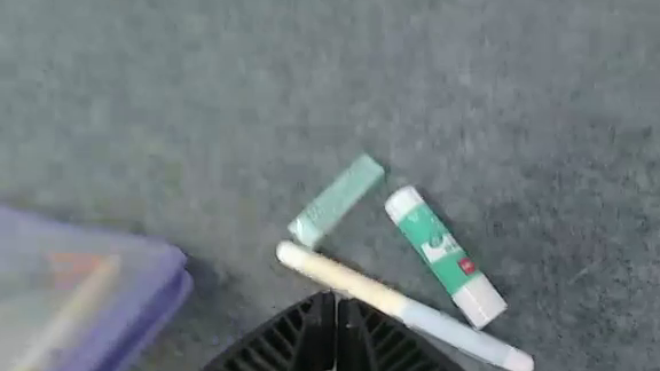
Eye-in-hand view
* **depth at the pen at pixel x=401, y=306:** 0.272m
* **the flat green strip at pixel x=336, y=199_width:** 0.019m
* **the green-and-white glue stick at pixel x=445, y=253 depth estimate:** 0.272m
